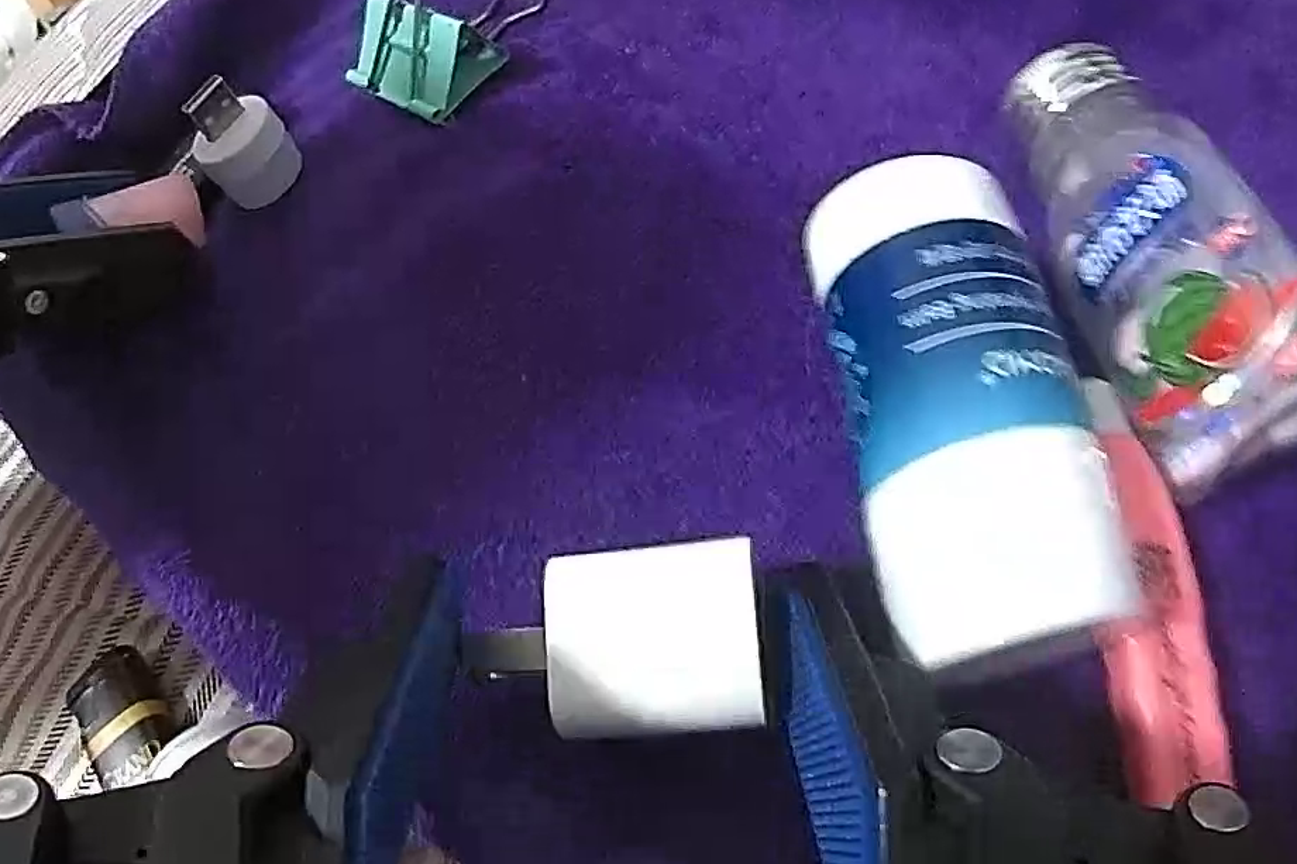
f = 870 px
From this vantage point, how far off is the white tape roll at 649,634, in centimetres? Depth: 10.7 centimetres.
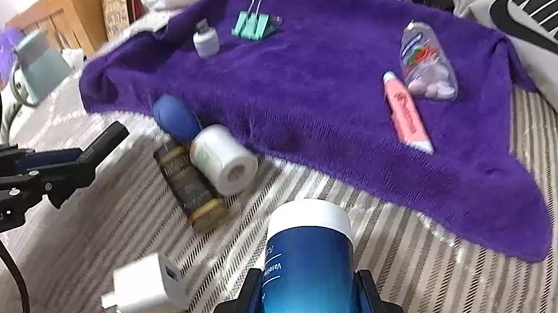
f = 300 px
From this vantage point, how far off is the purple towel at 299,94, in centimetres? Depth: 21.1 centimetres.
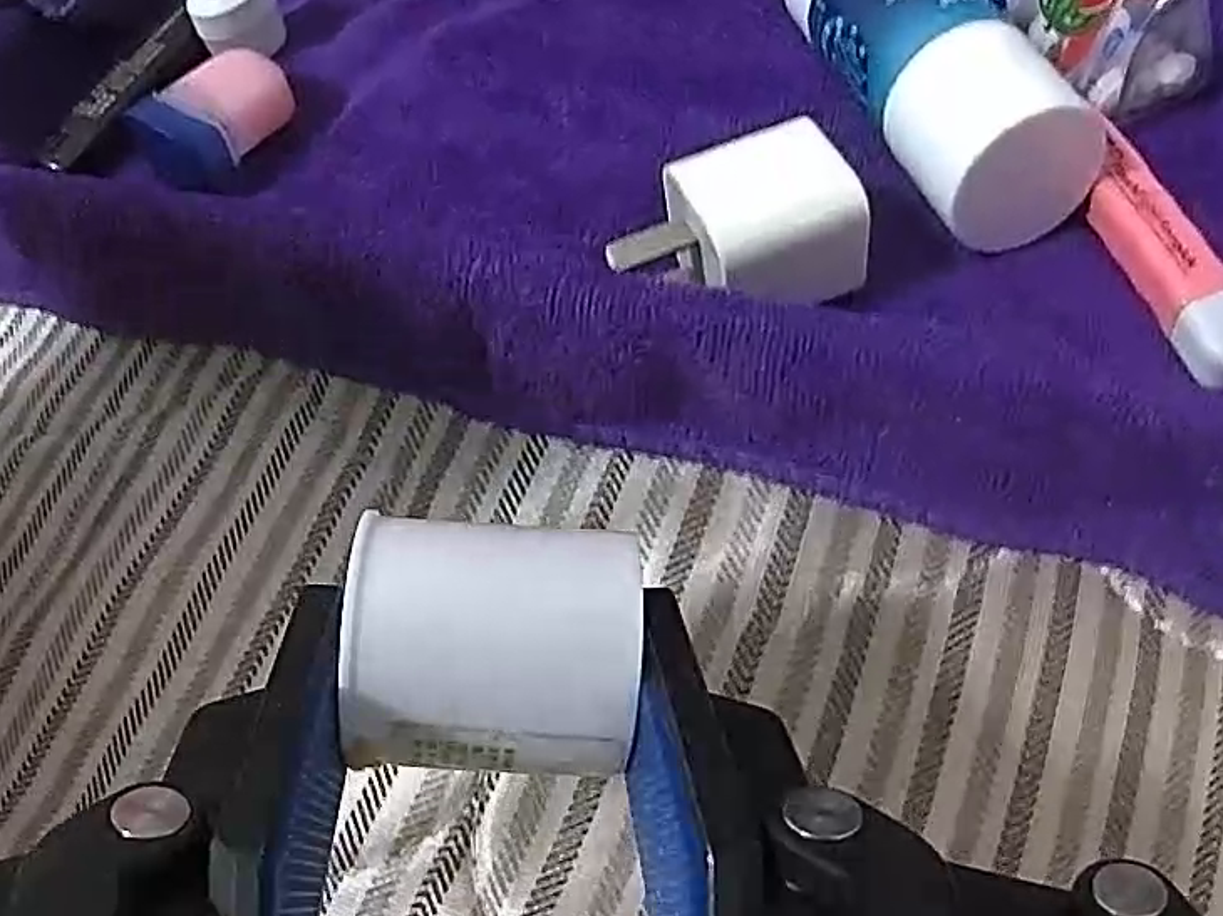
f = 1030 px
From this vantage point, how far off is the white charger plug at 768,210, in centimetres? Depth: 16.2 centimetres.
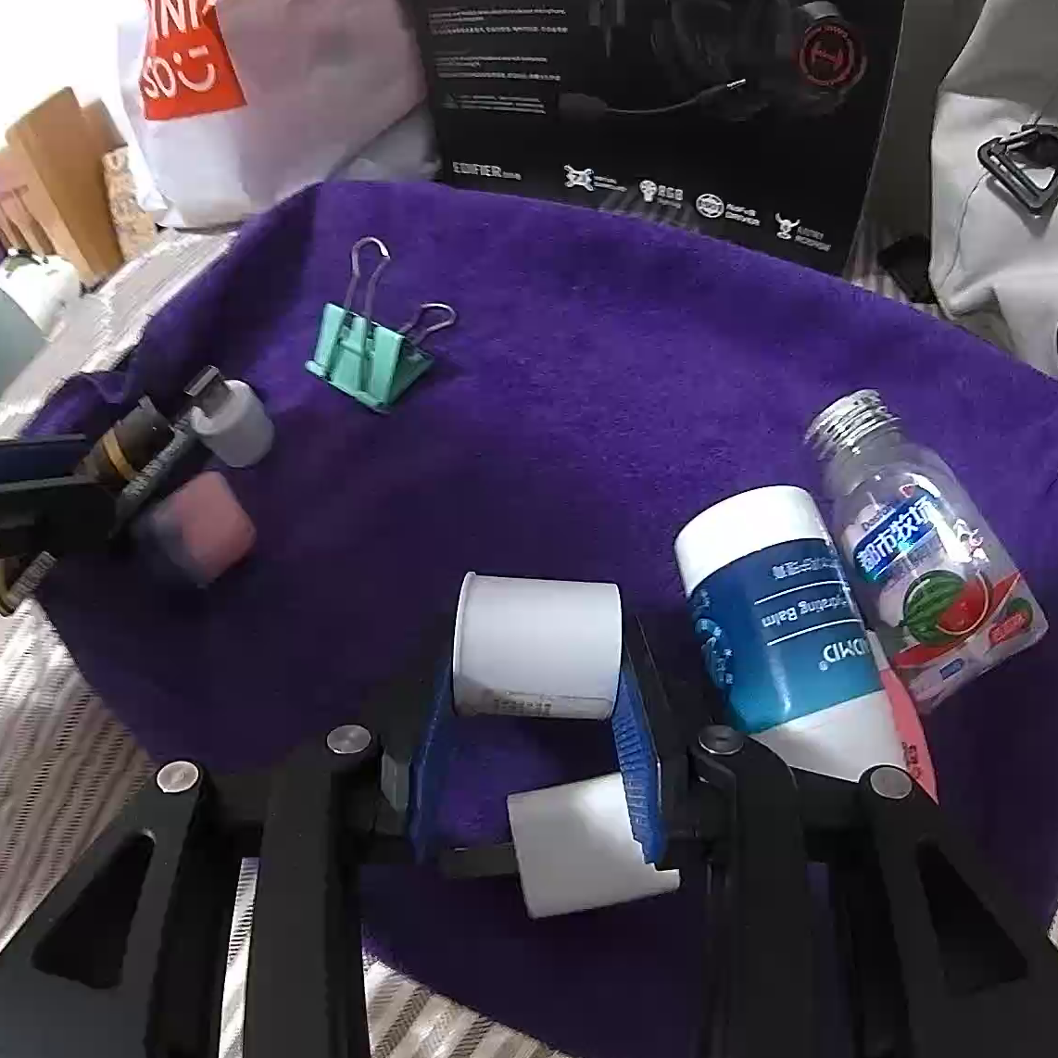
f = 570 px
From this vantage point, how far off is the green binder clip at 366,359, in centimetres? Depth: 17.8 centimetres.
